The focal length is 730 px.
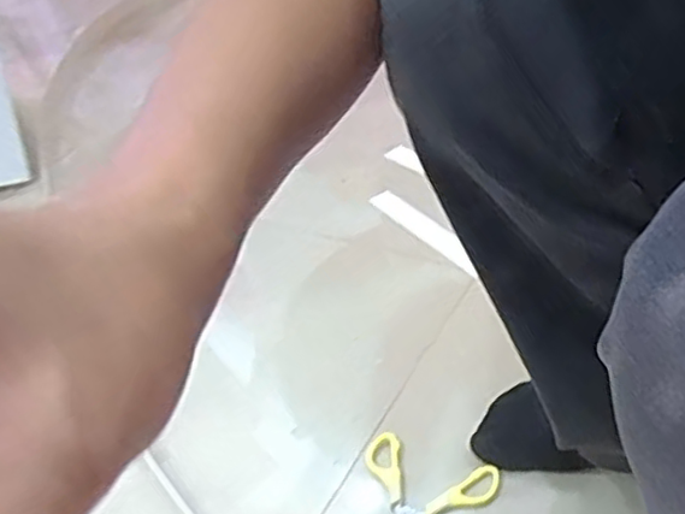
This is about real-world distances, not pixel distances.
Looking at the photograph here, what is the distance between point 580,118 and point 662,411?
140 millimetres

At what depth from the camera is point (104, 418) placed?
13.0 centimetres

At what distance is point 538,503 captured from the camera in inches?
20.29

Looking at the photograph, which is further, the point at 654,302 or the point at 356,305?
the point at 356,305

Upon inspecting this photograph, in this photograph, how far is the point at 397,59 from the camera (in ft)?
0.987

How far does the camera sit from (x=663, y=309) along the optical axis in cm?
15.1

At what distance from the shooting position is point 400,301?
73.0 centimetres

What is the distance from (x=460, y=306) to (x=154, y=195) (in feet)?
1.800

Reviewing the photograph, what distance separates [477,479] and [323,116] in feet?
1.192

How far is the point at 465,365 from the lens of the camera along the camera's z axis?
63.9cm

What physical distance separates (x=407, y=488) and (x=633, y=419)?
416 millimetres

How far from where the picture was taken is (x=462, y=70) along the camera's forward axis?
0.882 ft

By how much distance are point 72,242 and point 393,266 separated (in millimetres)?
599

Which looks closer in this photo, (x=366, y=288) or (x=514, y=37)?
(x=514, y=37)

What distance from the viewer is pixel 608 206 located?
0.293 meters

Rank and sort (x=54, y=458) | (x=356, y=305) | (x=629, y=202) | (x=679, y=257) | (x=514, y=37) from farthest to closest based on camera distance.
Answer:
(x=356, y=305), (x=629, y=202), (x=514, y=37), (x=679, y=257), (x=54, y=458)

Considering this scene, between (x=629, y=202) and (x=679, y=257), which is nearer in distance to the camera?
(x=679, y=257)

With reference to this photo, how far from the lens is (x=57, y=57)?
1.324 m

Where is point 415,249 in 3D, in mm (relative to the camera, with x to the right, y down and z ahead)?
(80, -6, 759)

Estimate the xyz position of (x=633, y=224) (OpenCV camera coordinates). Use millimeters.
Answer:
(123, -14, 295)

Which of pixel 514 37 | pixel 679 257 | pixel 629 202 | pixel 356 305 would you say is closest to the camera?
pixel 679 257

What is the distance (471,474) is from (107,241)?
0.451 m

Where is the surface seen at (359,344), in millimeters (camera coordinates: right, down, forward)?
(20, 85, 701)
